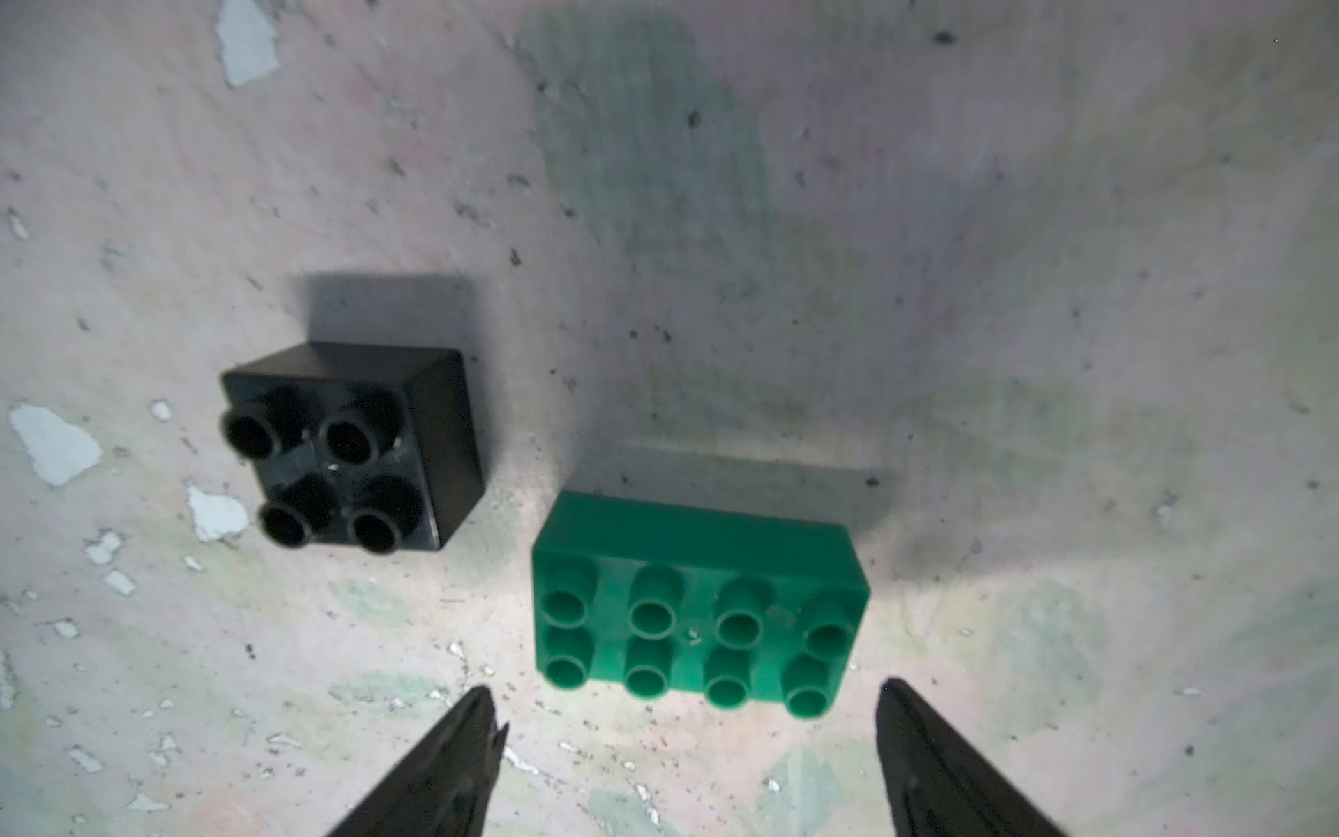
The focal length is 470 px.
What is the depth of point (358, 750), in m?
0.15
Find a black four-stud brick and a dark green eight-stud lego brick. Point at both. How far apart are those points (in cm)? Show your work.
Black four-stud brick: at (347, 446), depth ~ 8.0 cm
Dark green eight-stud lego brick: at (697, 608), depth ~ 9.2 cm
Difference in the image plane ~ 6.7 cm
Depth difference = 9.2 - 8.0 = 1.2 cm
Distance = sqrt(difference in the image plane**2 + depth difference**2) = sqrt(6.7**2 + 1.2**2) = 6.8 cm
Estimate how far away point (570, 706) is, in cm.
13.4
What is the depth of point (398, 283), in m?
0.09
